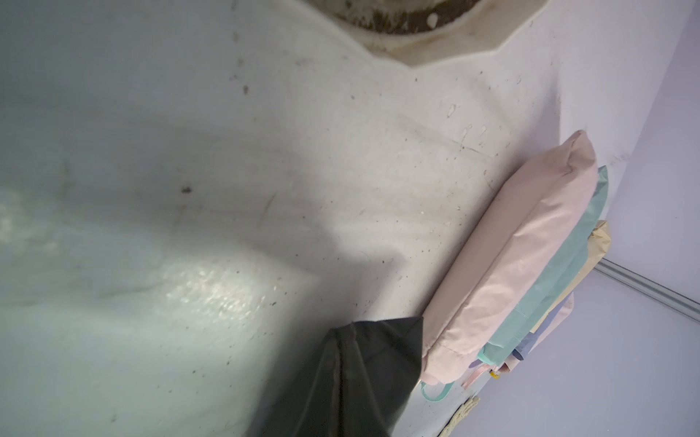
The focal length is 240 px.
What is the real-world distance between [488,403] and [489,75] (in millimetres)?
885

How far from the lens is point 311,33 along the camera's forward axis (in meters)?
0.069

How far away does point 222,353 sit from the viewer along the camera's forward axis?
10.3 centimetres

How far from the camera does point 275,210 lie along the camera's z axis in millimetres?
87

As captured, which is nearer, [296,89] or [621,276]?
[296,89]

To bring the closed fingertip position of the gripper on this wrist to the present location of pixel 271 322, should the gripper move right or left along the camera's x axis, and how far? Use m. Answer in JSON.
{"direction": "left", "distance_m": 0.033}

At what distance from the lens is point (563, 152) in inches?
5.69

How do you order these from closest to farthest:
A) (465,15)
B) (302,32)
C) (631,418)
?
(302,32) → (465,15) → (631,418)

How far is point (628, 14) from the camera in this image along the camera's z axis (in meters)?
0.167

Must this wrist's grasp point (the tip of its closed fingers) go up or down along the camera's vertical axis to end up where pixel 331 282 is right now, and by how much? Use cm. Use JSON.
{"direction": "up", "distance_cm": 1.9}

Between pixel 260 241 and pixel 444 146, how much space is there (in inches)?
3.79

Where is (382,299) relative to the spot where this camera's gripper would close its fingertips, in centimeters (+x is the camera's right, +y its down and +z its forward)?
(2.4, -0.1, 6.0)

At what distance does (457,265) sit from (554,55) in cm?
13.2

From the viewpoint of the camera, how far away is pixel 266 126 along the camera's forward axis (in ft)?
0.241

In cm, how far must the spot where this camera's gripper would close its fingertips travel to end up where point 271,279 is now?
4.0

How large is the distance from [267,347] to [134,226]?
7.8 cm

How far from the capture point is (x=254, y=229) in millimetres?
86

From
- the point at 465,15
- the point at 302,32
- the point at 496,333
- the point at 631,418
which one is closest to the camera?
the point at 302,32

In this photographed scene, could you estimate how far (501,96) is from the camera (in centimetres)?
13.0

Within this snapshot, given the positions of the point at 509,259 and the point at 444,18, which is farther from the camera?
the point at 509,259

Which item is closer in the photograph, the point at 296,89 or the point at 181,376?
the point at 296,89

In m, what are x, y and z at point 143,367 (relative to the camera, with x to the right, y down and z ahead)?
(-0.071, 0.050, 0.086)

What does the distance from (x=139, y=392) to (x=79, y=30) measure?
10.6 cm

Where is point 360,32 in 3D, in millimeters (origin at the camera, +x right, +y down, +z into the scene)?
(5, -52, 75)

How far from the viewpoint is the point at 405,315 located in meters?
0.185

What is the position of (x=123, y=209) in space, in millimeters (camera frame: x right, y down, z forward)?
(-57, -1, 63)

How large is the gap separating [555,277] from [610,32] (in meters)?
0.184
